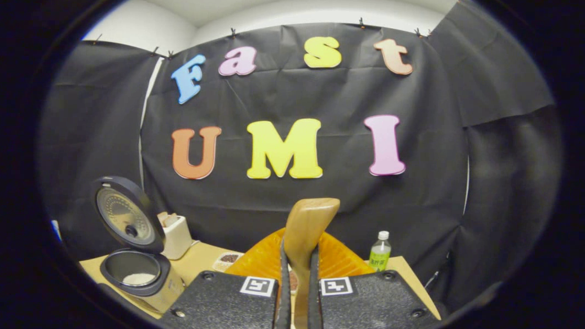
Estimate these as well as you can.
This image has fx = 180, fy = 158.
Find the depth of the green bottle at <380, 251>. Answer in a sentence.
The green bottle at <380, 251> has a depth from the camera of 16.8 inches.

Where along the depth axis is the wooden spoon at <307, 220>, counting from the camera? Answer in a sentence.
The camera sees the wooden spoon at <307, 220> at a depth of 4.0 inches.

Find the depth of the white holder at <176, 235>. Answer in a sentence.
From the lens, the white holder at <176, 235> is about 22.8 inches away.

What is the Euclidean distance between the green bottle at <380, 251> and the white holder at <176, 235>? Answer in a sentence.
The distance from the green bottle at <380, 251> to the white holder at <176, 235> is 30.5 inches.

